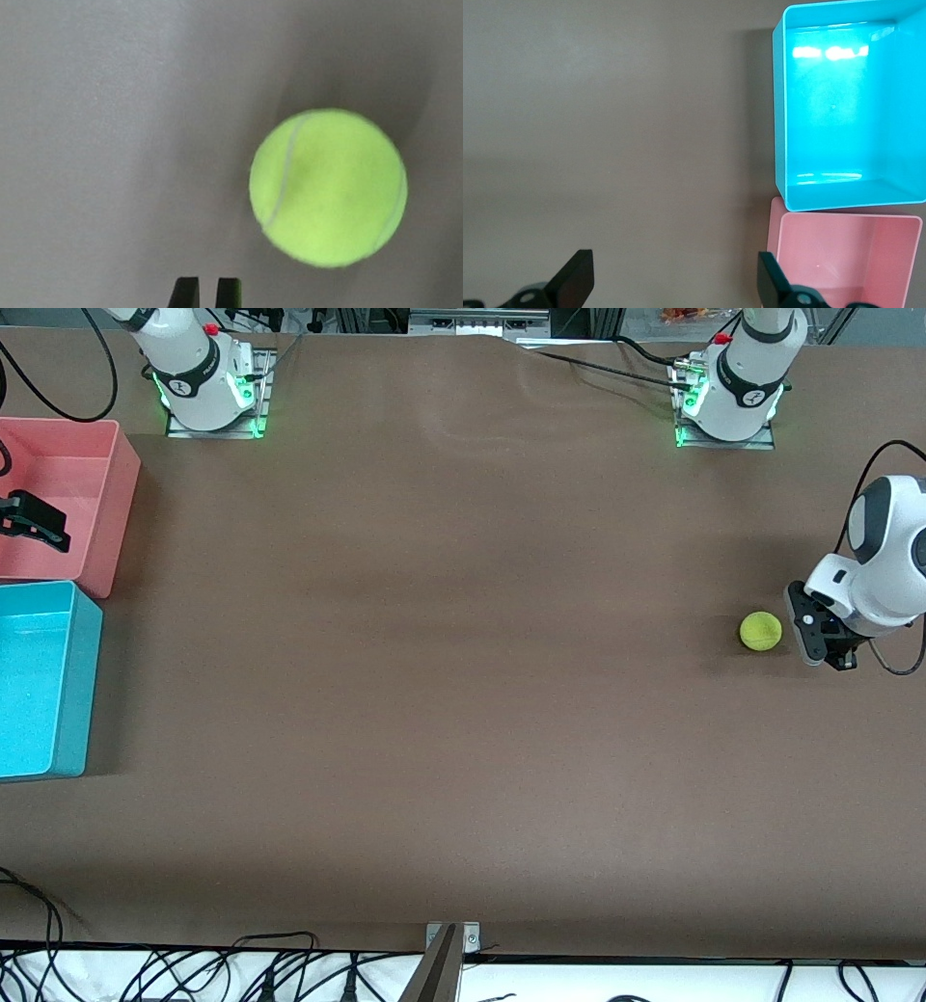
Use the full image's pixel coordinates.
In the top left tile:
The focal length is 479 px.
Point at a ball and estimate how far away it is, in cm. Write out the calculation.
Location: (328, 186)
Endpoints: (271, 131), (385, 245)
Apparent size = √((385 − 271)² + (245 − 131)²) = 161 px
Real size ≈ 5.6 cm
Distance = focal length × real size ÷ apparent size = 479 × 5.6 ÷ 161 = 16.7 cm
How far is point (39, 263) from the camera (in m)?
0.219
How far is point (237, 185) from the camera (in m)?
0.208
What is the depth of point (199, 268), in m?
0.215
